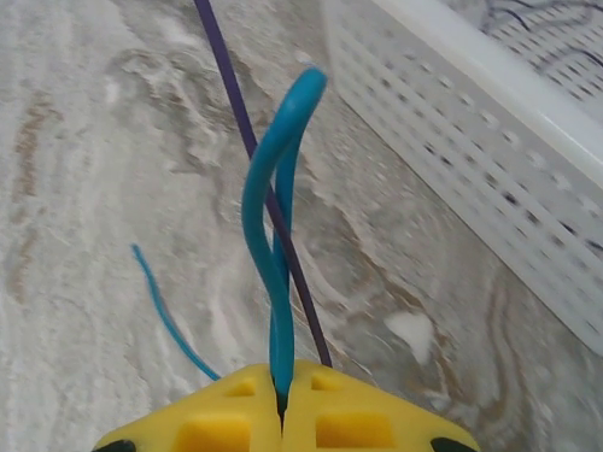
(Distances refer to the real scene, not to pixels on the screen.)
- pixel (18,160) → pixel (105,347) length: 11.0 cm
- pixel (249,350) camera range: 18.7 cm
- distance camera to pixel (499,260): 22.4 cm
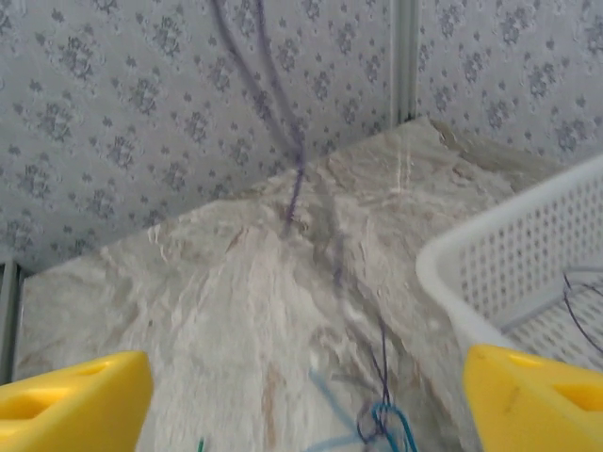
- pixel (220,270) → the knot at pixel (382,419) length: 24.4 cm
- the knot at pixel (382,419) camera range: 27.9 cm
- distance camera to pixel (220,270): 43.9 cm
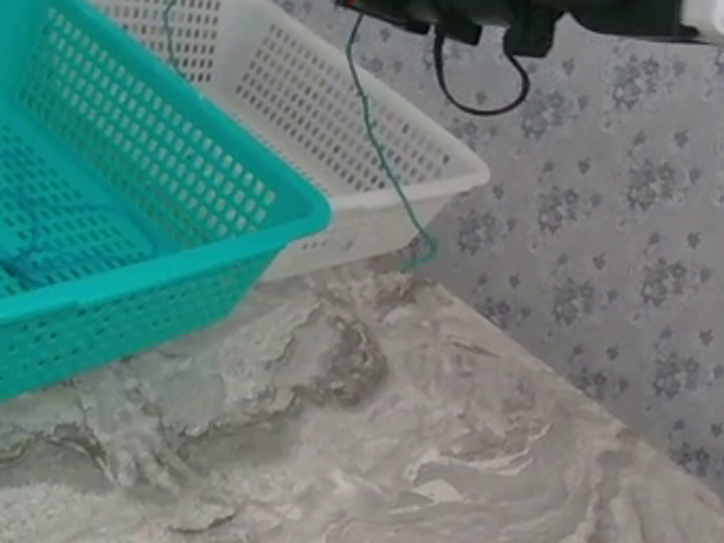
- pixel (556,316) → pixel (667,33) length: 42.3 cm
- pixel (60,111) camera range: 66.0 cm
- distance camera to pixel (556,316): 78.2 cm
